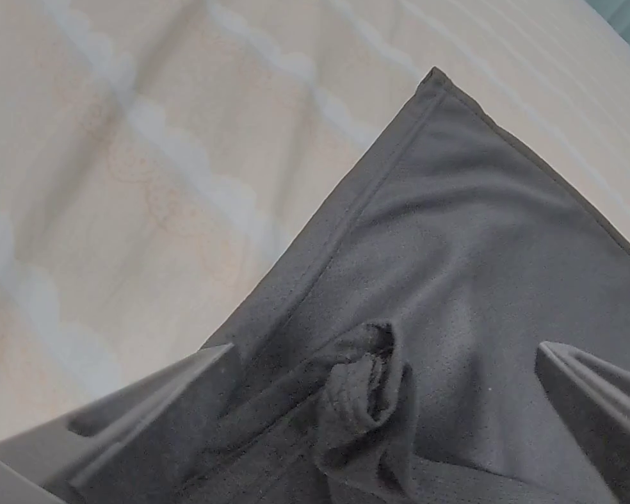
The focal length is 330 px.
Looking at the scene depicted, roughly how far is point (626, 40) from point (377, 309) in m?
1.637

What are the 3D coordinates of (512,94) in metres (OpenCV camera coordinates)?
(0.162, -0.128, 0.223)

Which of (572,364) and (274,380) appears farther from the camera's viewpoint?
(274,380)

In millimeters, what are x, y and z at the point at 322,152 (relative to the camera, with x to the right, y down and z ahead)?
(3, -46, 152)

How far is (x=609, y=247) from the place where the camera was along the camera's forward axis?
183mm

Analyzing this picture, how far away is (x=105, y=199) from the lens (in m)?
0.119

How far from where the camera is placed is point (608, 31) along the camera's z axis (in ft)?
1.831

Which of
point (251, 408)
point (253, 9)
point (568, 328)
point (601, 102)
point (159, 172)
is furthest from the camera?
point (601, 102)

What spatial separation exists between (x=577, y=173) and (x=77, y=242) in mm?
318

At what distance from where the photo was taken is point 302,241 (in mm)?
134

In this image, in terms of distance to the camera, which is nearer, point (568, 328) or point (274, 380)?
point (274, 380)

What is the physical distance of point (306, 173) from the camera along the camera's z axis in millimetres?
146

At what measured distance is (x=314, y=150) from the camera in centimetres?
15.1

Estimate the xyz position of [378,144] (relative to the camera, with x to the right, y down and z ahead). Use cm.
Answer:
(3.1, -5.4, 16.1)

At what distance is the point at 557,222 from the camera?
6.87 inches

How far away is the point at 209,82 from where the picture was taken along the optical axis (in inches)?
5.78

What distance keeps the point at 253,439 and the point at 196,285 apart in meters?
0.054

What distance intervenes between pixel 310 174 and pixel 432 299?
7.6 cm

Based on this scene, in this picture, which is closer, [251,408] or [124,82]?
[251,408]

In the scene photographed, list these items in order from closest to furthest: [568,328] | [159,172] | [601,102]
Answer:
[159,172]
[568,328]
[601,102]

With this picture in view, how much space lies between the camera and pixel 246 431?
10.2 cm

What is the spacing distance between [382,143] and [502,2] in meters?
0.367

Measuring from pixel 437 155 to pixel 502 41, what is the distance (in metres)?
0.219
